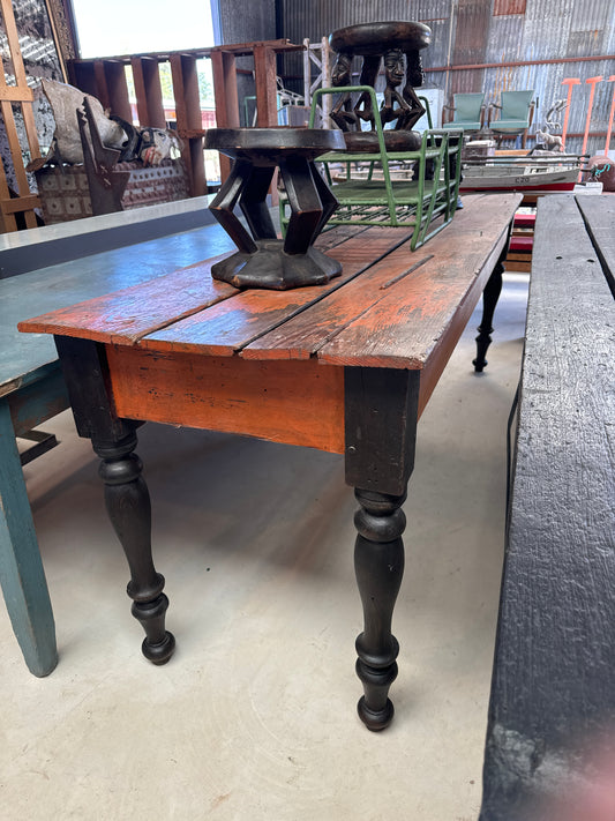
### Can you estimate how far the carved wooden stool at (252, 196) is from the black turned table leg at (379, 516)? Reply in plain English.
I get 0.87 meters.

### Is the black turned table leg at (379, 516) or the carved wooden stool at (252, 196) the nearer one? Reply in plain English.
The black turned table leg is nearer the lens.

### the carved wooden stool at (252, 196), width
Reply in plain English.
Probably around 0.30 meters.

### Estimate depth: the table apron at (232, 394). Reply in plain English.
It's about 1.64 meters away.

